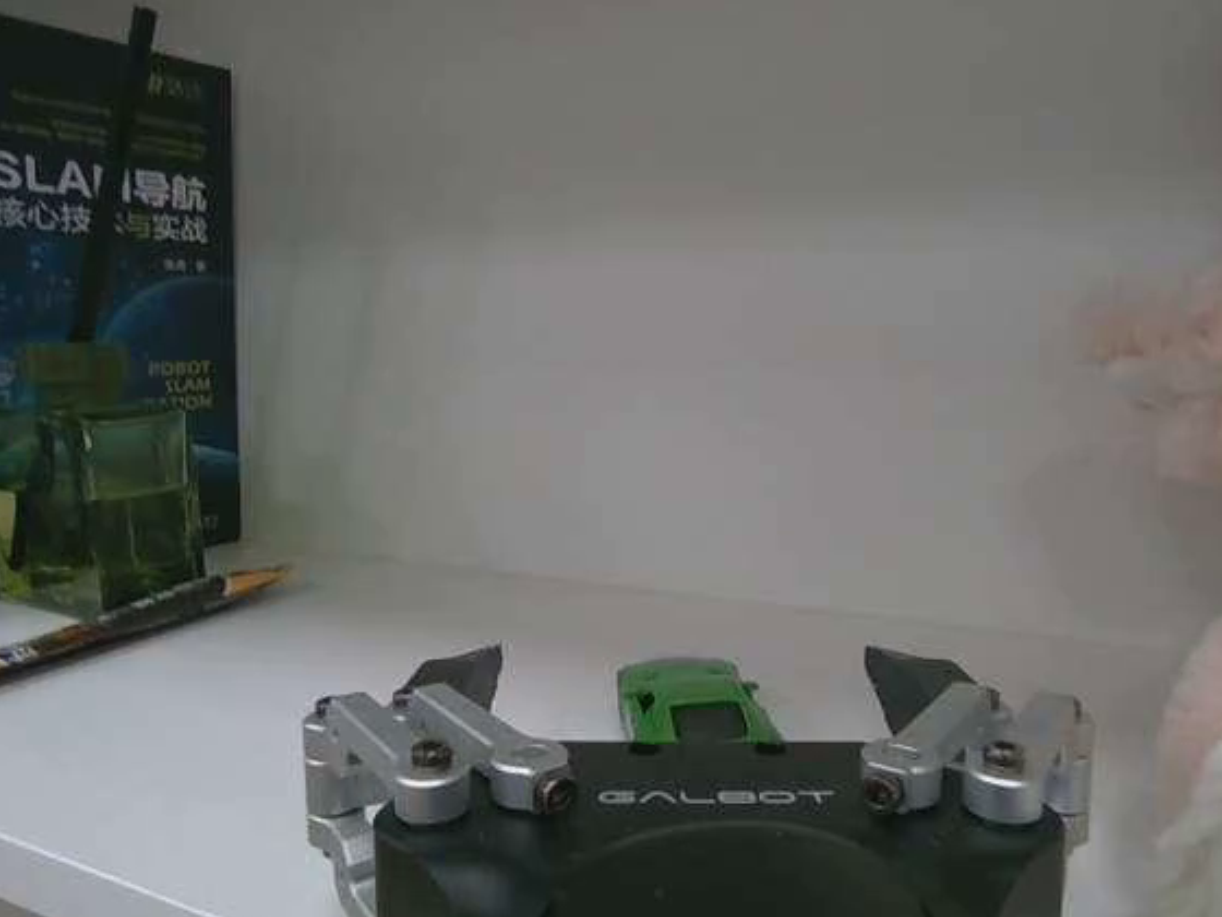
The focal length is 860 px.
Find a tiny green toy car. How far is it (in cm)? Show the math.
Pixel: (677, 699)
Opposite edges: (620, 700), (756, 700)
Span in the image = 756 - 620 = 136 px
Real span ≈ 3.7 cm
Depth = focal length · real span / span in the image = 860 · 3.7 / 136 = 23.4 cm
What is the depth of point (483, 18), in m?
0.380
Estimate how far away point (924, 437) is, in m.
0.331
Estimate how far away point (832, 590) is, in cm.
35.7
